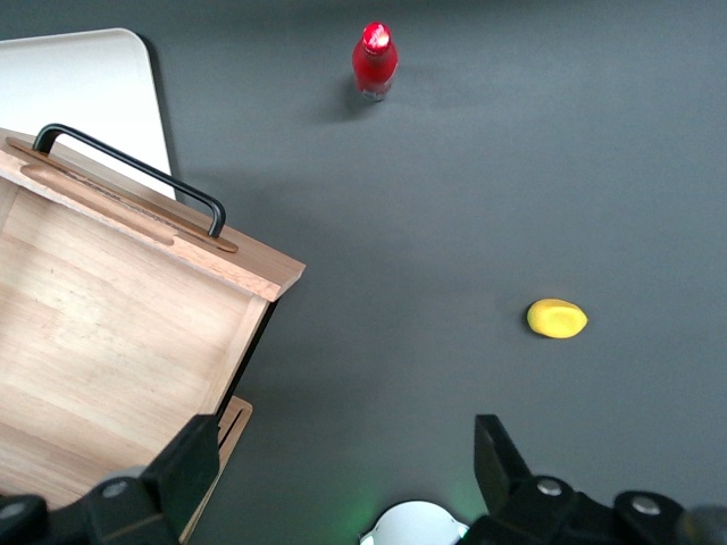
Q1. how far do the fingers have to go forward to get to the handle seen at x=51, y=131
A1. 223mm forward.

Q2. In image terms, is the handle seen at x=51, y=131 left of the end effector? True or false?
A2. True

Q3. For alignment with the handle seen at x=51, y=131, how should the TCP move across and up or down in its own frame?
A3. 255mm left, then 143mm up.

